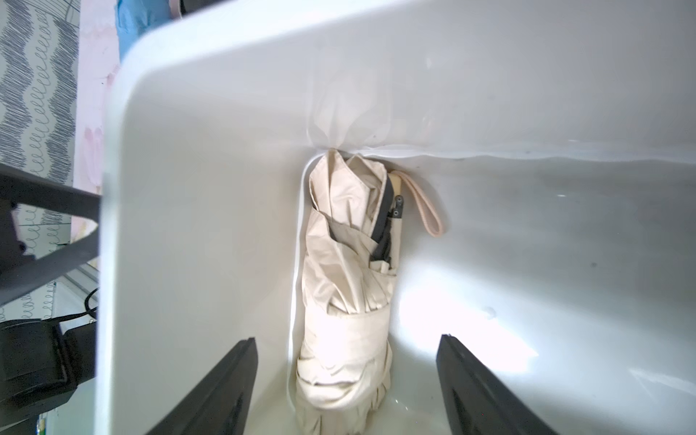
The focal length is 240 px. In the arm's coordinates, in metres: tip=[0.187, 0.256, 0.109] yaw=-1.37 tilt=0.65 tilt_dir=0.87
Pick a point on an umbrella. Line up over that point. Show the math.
Umbrella: pixel (353, 225)
Where the gripper would land: (395, 296)
Gap right in the image ≈ -0.020 m
Gap up in the image ≈ 0.045 m
Image right, in the arm's axes = (cos(yaw), sin(yaw)) = (cos(-1.37), sin(-1.37)) = (0.199, -0.980)
Image up, in the arm's axes = (-sin(yaw), cos(yaw)) = (0.980, 0.199)
Move = gap right · image right + gap up · image up = -0.020 · (0.199, -0.980) + 0.045 · (0.980, 0.199) = (0.040, 0.029) m
New position = tip + move = (0.187, 0.256) + (0.040, 0.029) = (0.227, 0.285) m
Distance to move = √(0.040² + 0.029²) = 0.049 m
Lined up before moving (within 0.02 m)? 0.049 ≥ 0.02, so no
